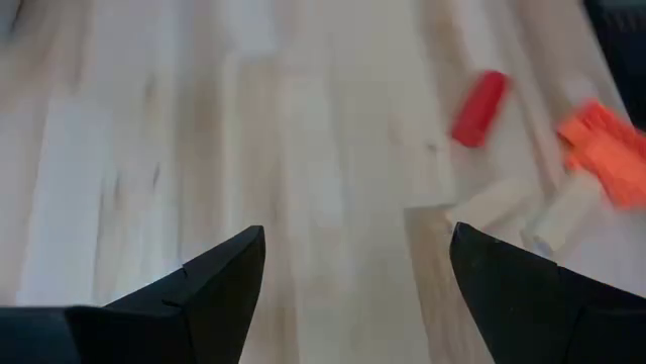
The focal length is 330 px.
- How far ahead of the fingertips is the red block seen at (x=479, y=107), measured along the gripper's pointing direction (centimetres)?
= 16.6
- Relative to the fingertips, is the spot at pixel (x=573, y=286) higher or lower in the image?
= lower
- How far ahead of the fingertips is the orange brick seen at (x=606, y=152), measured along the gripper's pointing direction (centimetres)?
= 15.4
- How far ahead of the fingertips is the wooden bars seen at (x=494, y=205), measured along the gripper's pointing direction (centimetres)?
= 14.5
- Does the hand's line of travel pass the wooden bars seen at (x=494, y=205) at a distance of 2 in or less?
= no
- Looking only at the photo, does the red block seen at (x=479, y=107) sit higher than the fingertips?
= yes
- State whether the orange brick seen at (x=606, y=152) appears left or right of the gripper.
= right
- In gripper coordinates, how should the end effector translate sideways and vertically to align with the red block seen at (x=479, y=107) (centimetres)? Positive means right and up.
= (11.1, 2.5)
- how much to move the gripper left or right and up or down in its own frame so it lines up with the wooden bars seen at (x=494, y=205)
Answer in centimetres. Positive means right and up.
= (12.5, -5.0)
